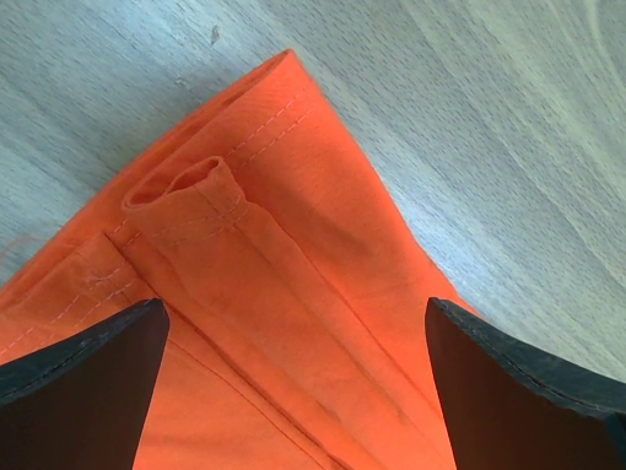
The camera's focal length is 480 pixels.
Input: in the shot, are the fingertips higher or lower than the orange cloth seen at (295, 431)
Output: Higher.
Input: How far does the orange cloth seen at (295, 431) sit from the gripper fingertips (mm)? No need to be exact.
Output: 73 millimetres.
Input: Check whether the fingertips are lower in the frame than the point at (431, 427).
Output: No.
